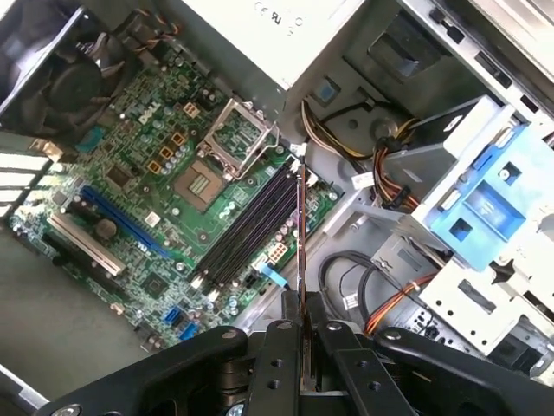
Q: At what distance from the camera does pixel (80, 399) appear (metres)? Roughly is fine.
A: ~0.08m
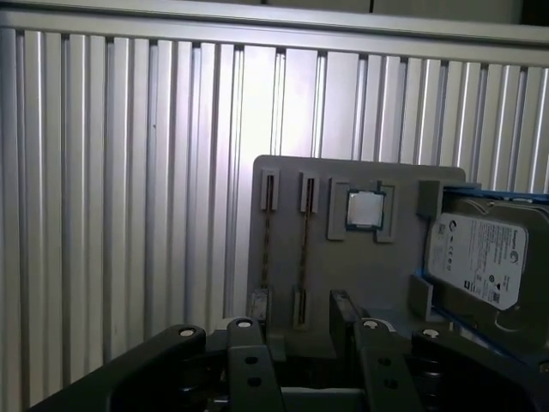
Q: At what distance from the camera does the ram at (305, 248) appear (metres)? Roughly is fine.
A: ~0.32m
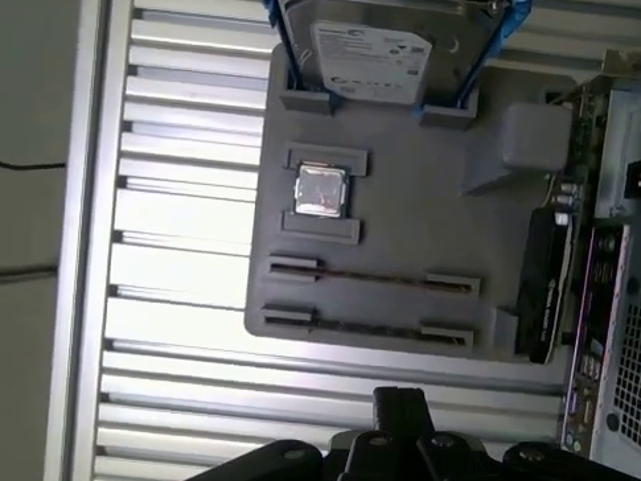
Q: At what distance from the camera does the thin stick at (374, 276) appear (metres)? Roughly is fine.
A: ~0.36m
